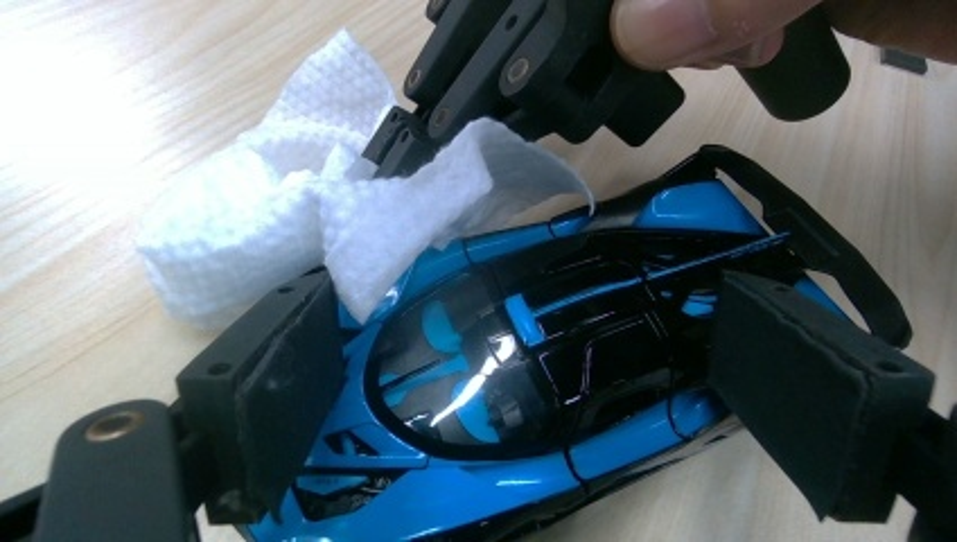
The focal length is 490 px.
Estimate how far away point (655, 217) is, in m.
0.128
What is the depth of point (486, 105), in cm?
10.1
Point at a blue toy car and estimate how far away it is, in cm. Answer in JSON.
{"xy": [527, 396], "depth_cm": 9.4}
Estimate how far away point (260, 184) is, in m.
0.114
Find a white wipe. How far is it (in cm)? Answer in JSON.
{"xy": [276, 208], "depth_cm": 10.8}
